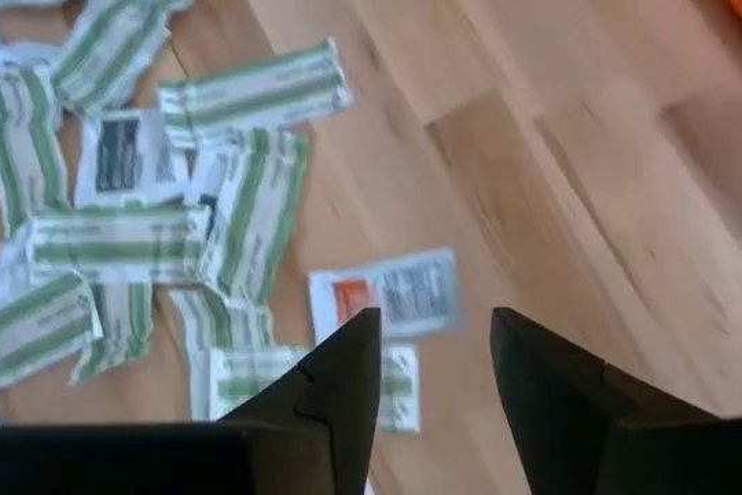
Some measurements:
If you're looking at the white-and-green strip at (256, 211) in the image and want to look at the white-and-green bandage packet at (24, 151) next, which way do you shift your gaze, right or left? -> left
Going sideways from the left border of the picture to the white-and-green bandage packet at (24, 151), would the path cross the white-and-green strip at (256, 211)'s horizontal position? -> no
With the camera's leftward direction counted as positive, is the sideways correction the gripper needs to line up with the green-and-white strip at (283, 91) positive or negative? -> positive
